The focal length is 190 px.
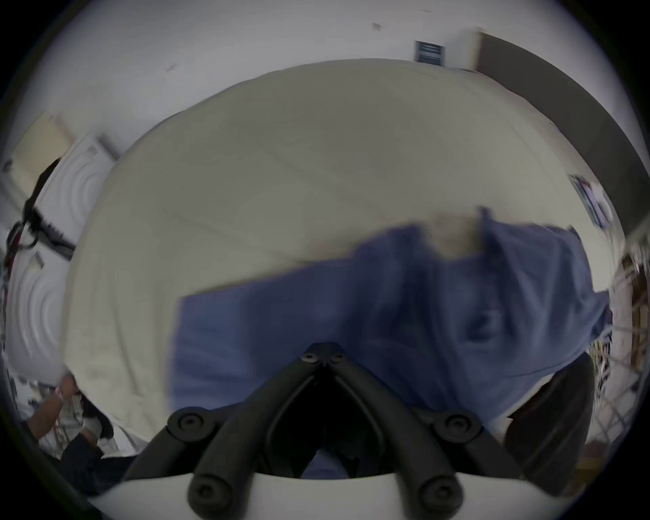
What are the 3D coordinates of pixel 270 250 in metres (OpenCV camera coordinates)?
(-0.045, -0.009, 0.155)

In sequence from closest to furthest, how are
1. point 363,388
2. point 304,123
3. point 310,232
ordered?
point 363,388, point 310,232, point 304,123

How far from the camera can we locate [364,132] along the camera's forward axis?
0.202 m

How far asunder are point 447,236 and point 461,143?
0.568ft

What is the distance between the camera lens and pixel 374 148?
189 millimetres

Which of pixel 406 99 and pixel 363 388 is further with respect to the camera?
pixel 406 99

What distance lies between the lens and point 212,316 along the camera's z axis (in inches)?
6.01

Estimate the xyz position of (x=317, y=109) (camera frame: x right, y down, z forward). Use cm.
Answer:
(-1.2, -22.9, 23.4)

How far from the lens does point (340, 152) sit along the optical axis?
18.8 cm

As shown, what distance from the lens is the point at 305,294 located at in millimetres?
158

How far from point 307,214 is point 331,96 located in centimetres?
26.5

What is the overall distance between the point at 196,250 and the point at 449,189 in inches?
10.29

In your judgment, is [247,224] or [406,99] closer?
[247,224]

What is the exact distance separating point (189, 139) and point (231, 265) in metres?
0.299

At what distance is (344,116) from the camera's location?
22.1 centimetres

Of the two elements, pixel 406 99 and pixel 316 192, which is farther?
pixel 406 99

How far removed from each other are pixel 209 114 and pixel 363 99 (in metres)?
0.321

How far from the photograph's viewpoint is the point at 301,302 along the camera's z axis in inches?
6.22

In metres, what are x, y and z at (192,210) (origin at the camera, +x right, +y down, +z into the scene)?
(-0.147, -0.056, 0.175)

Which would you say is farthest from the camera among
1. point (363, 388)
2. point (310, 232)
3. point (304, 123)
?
point (304, 123)

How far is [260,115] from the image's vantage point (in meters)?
0.242

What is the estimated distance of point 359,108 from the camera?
0.231 metres

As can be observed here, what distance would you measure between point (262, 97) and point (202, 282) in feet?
1.226
